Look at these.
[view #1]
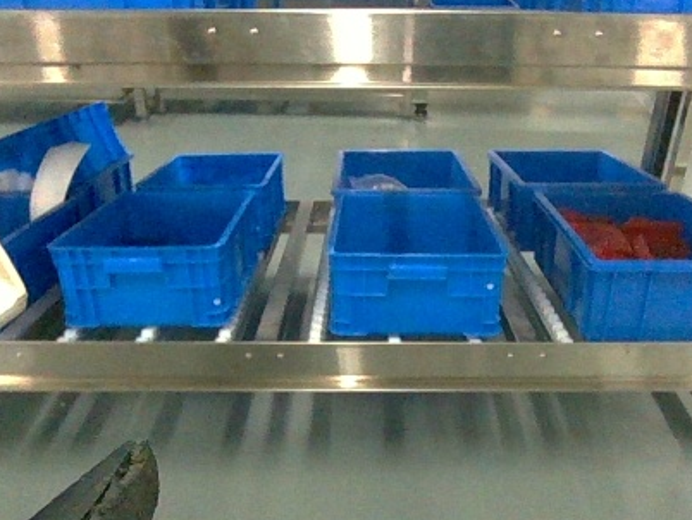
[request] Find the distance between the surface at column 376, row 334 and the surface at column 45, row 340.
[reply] 1.9 ft
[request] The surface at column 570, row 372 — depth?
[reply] 4.0 ft
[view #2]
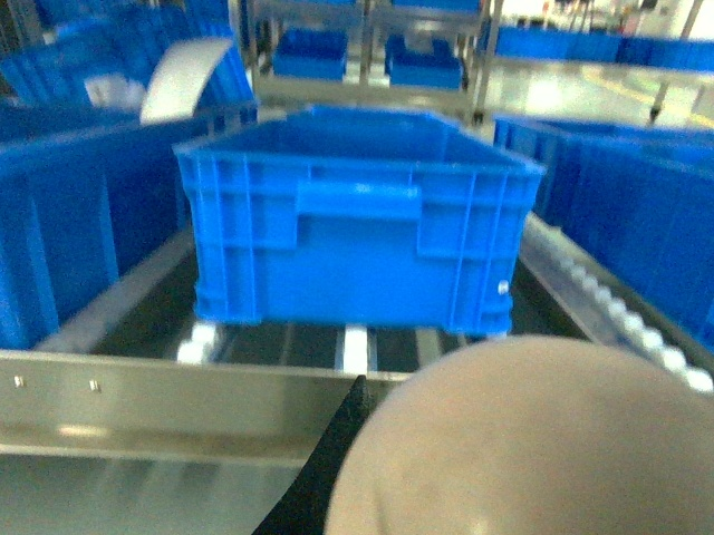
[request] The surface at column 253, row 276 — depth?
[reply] 1.3 ft
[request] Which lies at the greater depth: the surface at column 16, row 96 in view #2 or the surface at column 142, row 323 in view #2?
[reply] the surface at column 16, row 96 in view #2
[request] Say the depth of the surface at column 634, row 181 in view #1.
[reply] 5.5 ft
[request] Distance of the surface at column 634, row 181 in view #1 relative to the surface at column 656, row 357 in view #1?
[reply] 2.1 ft
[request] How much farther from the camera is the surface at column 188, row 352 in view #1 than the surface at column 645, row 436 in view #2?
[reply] 3.7 ft
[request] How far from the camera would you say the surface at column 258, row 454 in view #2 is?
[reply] 1.2 ft
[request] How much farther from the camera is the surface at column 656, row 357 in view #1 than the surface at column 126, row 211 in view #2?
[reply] 2.4 ft
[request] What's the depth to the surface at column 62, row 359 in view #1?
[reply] 3.9 ft
